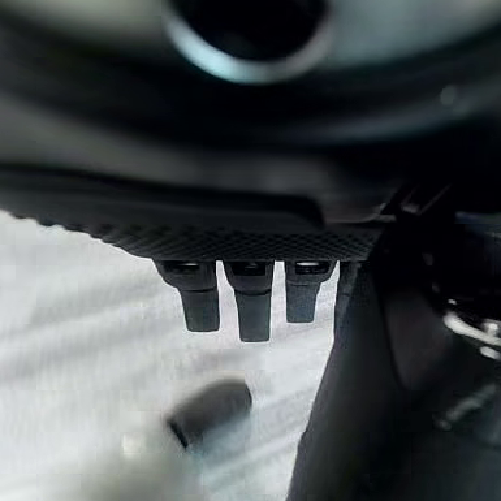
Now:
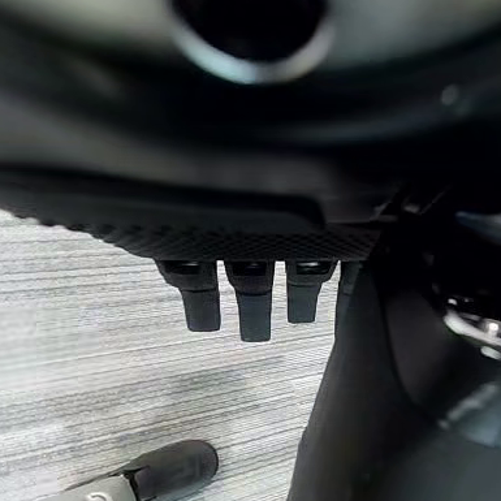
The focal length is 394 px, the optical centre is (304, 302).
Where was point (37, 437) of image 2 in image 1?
[129, 313]
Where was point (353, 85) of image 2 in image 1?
on the gripper
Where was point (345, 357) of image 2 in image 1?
on the gripper
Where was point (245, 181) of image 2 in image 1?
on the gripper
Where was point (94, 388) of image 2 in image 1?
hidden
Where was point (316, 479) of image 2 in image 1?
on the gripper
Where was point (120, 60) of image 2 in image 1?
on the gripper
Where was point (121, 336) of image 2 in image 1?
hidden
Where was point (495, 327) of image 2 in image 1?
on the gripper
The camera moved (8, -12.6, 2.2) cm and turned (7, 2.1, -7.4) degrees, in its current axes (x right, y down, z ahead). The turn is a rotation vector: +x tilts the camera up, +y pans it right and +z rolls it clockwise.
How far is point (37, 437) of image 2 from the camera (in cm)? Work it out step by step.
In image 1: (129, 313)
Lens distortion: small
Corrected for the turn = (129, 313) rotated by (-7, -2.1, 7.4) degrees = (107, 338)
Shift in y = 338 - 437 = -99 px
Pixels from centre = 338 - 302 = 36 px
Depth = (focal length * move down - pixels from centre * move ahead) / shift = (394 * (-12.6) - 36 * 2.2) / (-99) = (-4964.4 - 79.2) / (-99) = -5043.6 / (-99) = 50.9 cm
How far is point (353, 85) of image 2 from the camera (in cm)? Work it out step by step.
In image 1: it moves with the camera, so can't triangulate
Estimated depth ≈ 4.5 cm
